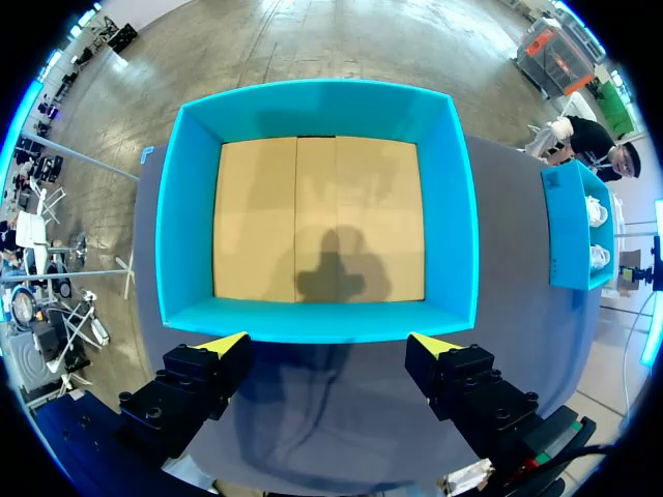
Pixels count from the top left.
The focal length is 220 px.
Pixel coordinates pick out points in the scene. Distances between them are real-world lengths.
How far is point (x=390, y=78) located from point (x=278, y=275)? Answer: 155.3 centimetres
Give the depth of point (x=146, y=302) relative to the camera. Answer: 34.1 centimetres
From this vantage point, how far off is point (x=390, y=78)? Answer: 111.3 centimetres
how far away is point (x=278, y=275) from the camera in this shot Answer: 33.9 centimetres
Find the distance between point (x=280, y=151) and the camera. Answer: 33.7 centimetres
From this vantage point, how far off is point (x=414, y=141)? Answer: 33.0 centimetres
